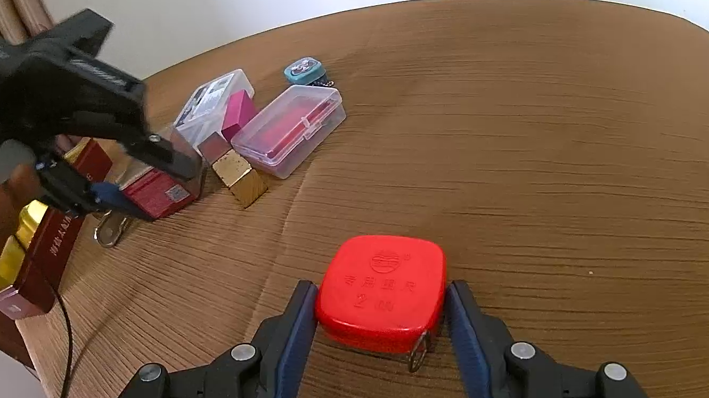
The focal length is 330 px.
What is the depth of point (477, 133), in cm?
19.9
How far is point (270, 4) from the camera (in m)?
0.47
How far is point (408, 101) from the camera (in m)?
0.24
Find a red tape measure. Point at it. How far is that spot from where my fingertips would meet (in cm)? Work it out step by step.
Where the fingertips would meet: pixel (385, 293), depth ≈ 12.9 cm
Red tape measure: pixel (383, 288), depth ≈ 11.4 cm
Ahead = object depth - fingertip depth = 11.4 - 12.9 = -1.5 cm
Right of the fingertips ≈ -0.1 cm
Down from the fingertips ≈ -0.6 cm
Distance = √(ahead² + right² + down²) = √((-1.5)² + (-0.1)² + (-0.6)²) = 1.6 cm
